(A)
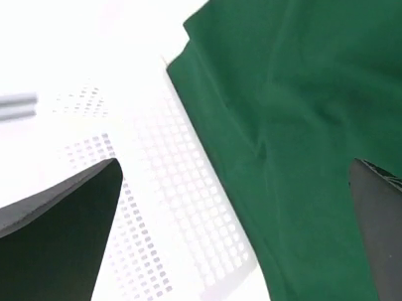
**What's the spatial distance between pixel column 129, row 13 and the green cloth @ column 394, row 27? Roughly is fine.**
~35 cm.

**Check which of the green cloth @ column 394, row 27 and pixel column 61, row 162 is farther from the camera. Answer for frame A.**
Pixel column 61, row 162.

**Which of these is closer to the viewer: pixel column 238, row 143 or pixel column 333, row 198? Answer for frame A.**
Pixel column 333, row 198.

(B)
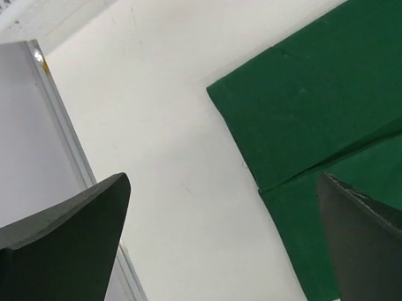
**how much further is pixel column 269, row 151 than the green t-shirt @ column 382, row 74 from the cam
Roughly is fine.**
~5 cm.

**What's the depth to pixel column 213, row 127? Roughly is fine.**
~37 cm.

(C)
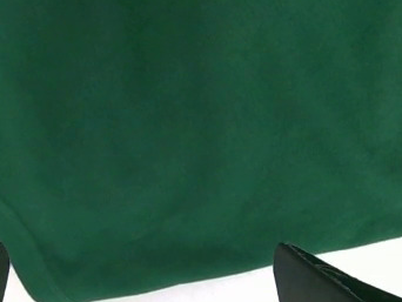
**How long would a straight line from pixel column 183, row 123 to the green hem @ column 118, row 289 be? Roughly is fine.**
~11 cm.

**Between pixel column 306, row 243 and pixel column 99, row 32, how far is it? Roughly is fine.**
~14 cm.

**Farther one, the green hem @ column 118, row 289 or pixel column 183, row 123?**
The green hem @ column 118, row 289.

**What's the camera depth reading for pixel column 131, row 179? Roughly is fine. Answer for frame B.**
~43 cm.

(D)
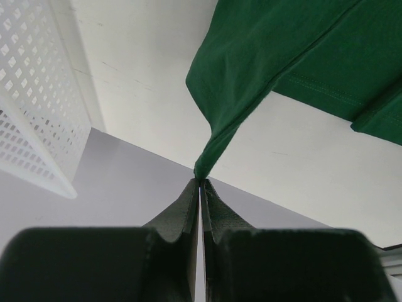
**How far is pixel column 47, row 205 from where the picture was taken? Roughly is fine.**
~38 cm.

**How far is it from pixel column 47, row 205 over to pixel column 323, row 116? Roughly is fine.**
~40 cm.

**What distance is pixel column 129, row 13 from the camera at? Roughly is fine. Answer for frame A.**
~50 cm.

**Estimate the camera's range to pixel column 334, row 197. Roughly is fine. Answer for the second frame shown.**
~12 cm.

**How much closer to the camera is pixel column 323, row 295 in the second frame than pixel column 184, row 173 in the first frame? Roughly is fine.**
5 cm.

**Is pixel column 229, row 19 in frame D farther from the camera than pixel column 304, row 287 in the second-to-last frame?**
Yes.

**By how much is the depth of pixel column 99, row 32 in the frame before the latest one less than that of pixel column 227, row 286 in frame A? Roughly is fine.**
14 cm.

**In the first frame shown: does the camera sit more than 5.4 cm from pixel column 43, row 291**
Yes.

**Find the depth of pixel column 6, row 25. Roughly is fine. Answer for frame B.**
~34 cm.

